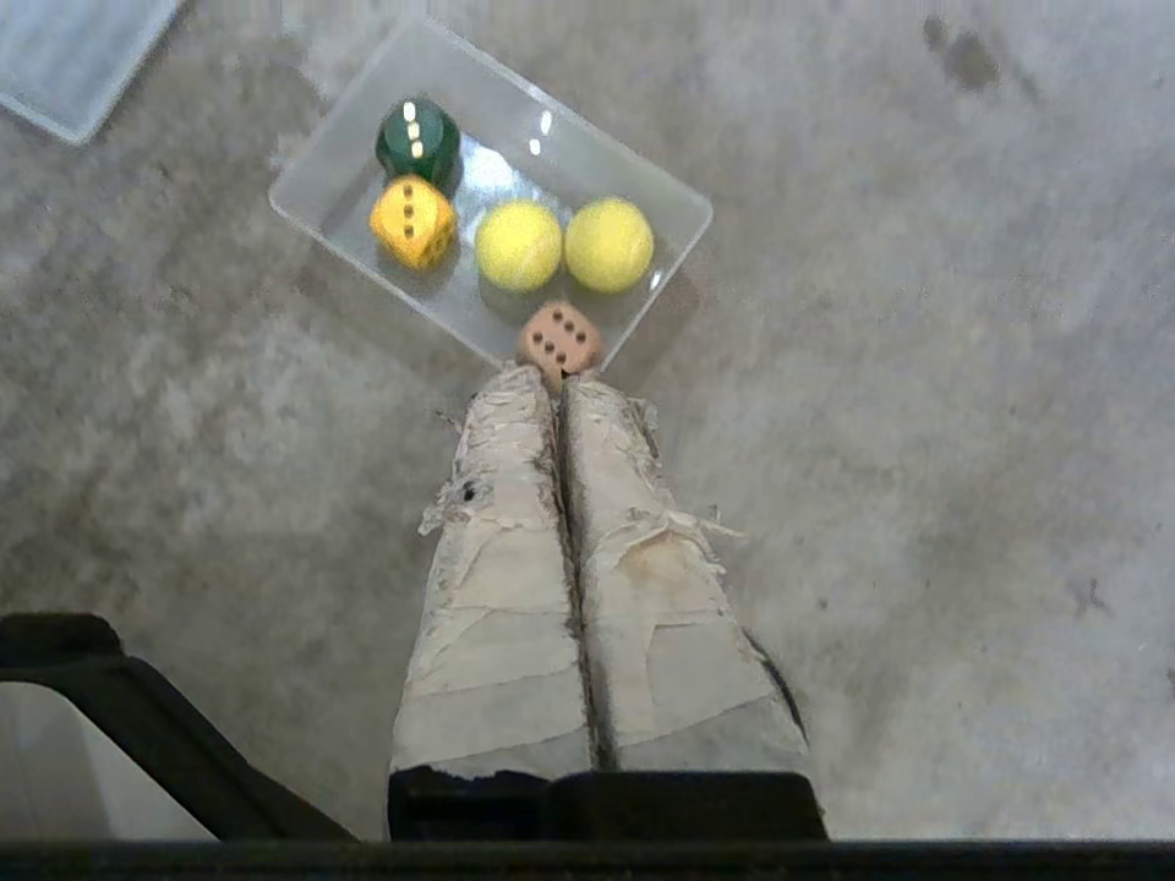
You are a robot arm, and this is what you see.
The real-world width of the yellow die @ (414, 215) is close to 60 mm.
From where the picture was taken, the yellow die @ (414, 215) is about 571 mm away.
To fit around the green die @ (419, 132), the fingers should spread 60 mm.
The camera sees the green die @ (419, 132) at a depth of 574 mm.
